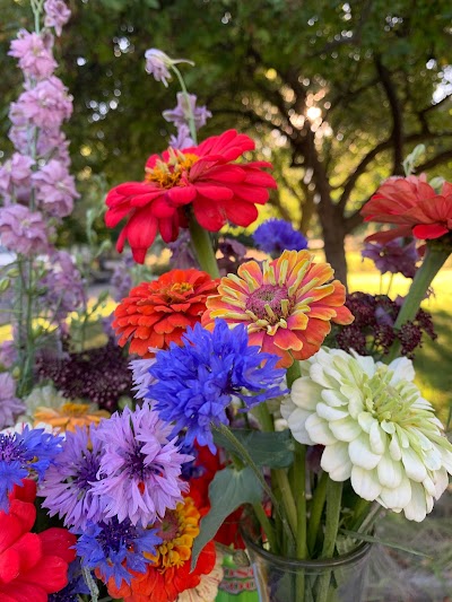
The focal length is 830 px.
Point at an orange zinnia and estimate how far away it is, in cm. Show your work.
Position in the image: (281, 304)
Edges: (207, 302), (348, 310)
Apparent span = sqrt((348 - 207)^2 + (310 - 302)^2) = 141 px
Actual span ≈ 6.4 cm
Depth = focal length * actual span / apparent span = 830 * 6.4 / 141 = 37.7 cm
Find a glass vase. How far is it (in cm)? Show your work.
Position in the image: (310, 576)
Edges: (254, 573), (365, 578)
Apparent span = sqrt((365 - 254)^2 + (578 - 573)^2) = 111 px
Actual span ≈ 5.8 cm
Depth = focal length * actual span / apparent span = 830 * 5.8 / 111 = 43.4 cm
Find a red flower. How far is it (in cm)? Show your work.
Position in the image: (187, 189)
Edges: (107, 223), (270, 164)
Apparent span = sqrt((270 - 107)^2 + (223 - 164)^2) = 173 px
Actual span ≈ 9.2 cm
Depth = focal length * actual span / apparent span = 830 * 9.2 / 173 = 44.1 cm
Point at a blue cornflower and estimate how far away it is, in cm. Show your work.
Position in the image: (210, 378)
Edges: (153, 407), (276, 356)
Apparent span = sqrt((276 - 153)^2 + (407 - 356)^2) = 133 px
Actual span ≈ 5.4 cm
Depth = focal length * actual span / apparent span = 830 * 5.4 / 133 = 33.7 cm
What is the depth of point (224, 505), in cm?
40.9
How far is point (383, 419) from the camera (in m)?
0.379
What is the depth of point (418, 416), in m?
0.385
